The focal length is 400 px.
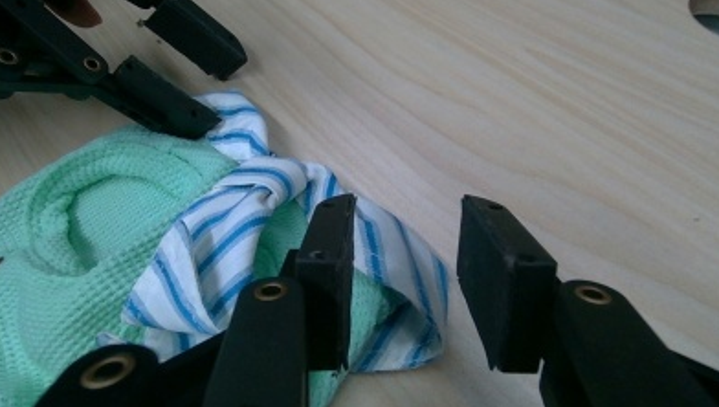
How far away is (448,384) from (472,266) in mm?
55

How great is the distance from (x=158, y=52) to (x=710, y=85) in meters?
0.274

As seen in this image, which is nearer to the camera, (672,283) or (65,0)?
(672,283)

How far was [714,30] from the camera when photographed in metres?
0.202

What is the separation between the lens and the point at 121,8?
0.247 metres

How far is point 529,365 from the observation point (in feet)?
0.243

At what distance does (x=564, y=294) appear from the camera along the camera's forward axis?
67mm

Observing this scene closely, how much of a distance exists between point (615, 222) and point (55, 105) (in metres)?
0.266

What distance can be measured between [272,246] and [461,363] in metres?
0.075

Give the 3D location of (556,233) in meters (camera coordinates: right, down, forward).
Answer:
(0.073, 0.011, 0.146)

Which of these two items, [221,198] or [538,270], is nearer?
[538,270]

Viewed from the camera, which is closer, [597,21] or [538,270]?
[538,270]

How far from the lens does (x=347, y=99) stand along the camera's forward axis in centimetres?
18.9

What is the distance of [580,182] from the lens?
15.5 cm

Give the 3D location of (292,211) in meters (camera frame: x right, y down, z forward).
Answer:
(-0.025, 0.003, 0.152)

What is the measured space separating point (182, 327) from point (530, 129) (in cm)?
15.1

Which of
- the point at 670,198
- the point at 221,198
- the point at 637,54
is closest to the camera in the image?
the point at 221,198

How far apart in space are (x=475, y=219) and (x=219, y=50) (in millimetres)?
155

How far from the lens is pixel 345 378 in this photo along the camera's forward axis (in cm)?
12.9

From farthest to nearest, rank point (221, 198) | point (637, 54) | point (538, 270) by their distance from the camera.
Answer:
point (637, 54)
point (221, 198)
point (538, 270)

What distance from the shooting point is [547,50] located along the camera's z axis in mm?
193

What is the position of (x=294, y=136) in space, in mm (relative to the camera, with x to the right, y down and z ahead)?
(-29, -30, 181)

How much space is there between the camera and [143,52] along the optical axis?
0.222m
